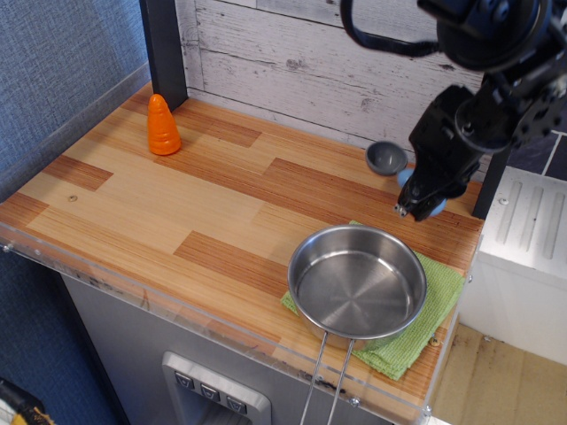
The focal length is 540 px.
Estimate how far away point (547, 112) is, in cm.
31.2
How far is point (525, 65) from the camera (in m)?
0.270
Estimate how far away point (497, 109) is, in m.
0.323
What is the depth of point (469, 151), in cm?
35.8
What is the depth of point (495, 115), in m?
0.326
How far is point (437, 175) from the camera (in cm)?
38.4
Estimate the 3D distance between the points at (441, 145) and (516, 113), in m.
0.065
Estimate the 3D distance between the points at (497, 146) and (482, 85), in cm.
4.0
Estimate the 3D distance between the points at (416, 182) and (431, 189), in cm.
1.2
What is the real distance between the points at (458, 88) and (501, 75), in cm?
10.0
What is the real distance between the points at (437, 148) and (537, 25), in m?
0.157
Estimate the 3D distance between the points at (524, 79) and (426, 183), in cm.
11.8
